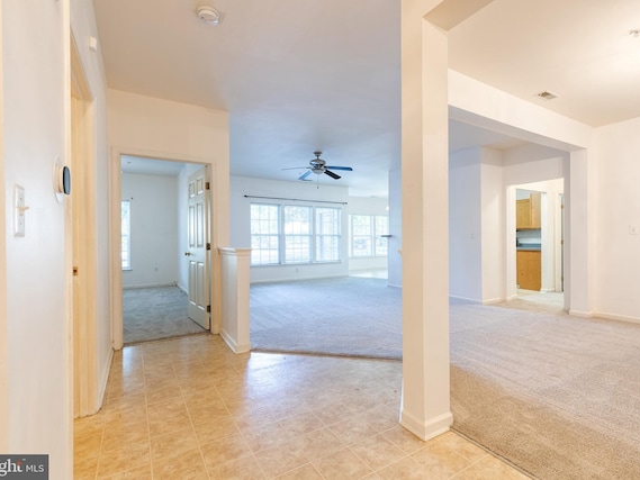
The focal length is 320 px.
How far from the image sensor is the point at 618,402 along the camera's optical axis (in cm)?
202

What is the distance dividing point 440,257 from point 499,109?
2314 mm

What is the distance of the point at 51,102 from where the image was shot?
1.18 m

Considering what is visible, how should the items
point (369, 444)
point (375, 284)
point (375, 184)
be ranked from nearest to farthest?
1. point (369, 444)
2. point (375, 284)
3. point (375, 184)

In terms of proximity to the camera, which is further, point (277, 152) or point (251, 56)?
point (277, 152)

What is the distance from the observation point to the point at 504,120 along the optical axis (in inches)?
127

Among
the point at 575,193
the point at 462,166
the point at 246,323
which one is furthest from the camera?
the point at 462,166

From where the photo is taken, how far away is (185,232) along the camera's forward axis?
7.00m

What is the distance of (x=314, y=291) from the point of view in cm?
670

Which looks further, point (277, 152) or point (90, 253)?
point (277, 152)

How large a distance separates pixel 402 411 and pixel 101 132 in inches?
123

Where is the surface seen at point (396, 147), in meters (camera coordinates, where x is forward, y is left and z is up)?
(5.44, -1.32, 1.59)

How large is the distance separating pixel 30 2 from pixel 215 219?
2.81 meters

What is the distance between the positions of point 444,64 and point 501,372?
2.31 meters

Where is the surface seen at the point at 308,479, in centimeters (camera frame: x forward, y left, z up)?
(146, 5, -109)

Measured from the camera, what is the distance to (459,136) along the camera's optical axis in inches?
188

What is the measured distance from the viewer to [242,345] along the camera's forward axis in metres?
3.12

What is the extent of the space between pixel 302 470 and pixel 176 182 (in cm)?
765

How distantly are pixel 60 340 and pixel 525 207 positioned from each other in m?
7.79

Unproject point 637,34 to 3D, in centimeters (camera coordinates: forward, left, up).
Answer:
(226, -232, 151)

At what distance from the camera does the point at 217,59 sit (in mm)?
2715

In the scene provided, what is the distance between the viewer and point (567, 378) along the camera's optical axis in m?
2.38

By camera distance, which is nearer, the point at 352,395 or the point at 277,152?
the point at 352,395
